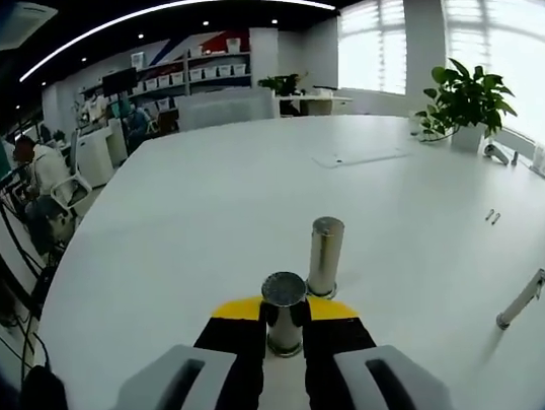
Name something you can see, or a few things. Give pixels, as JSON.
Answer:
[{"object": "potted plant", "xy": [464, 109]}]

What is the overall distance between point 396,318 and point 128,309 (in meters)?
0.217

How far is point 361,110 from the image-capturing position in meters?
3.127

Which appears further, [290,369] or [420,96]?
[420,96]

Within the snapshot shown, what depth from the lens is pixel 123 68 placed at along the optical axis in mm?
3272

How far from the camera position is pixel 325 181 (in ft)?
1.075

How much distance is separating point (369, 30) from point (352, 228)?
3.832m

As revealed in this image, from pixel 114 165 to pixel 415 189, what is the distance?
3799 millimetres

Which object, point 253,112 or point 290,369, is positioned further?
point 253,112

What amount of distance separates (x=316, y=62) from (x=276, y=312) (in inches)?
200.06

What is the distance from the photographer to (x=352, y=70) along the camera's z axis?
10.101 feet

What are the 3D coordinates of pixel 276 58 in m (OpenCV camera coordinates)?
(0.054, -3.421, 4.192)

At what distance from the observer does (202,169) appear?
39.7cm

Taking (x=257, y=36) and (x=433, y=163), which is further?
(x=257, y=36)

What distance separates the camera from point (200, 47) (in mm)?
3569

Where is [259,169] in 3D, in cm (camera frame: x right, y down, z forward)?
(-2.2, -6.2, 37.7)

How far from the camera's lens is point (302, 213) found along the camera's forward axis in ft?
0.831

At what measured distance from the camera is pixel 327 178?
336mm
